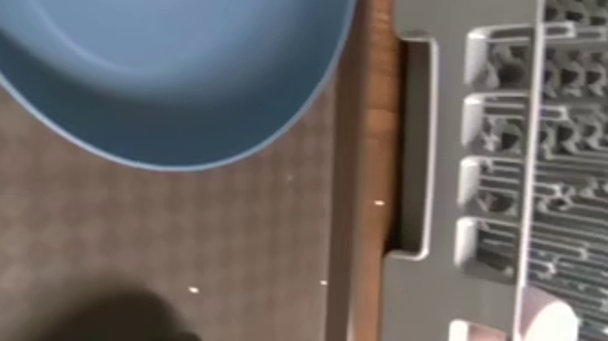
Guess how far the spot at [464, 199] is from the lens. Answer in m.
Estimated at 0.391 m.
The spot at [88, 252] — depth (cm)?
Roughly 27.5 cm from the viewpoint.
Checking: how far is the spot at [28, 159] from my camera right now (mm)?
Somewhere near 251 mm.
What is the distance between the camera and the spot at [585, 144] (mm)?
Depth: 627 mm.
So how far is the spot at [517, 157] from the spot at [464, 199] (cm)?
approx 4.5 cm
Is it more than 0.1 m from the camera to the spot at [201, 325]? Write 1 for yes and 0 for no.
1
